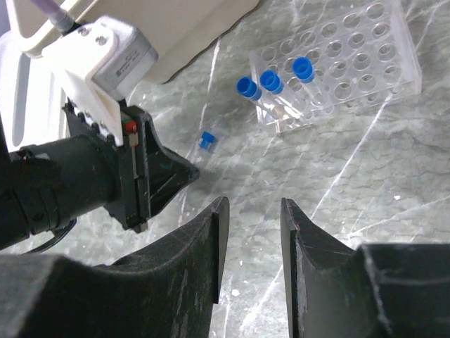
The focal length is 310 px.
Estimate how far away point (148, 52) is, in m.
0.19
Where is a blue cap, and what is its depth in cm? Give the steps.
Pixel: (303, 70)
Endpoints: (297, 58), (309, 82)
Size in the image = √((309 - 297)² + (82 - 58)²) = 27 px
Actual size ≈ 1.8 cm
Depth = focal length × actual size / size in the image = 310 × 1.8 / 27 = 20.7 cm
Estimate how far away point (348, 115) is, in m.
0.27
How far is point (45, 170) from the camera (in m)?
0.19
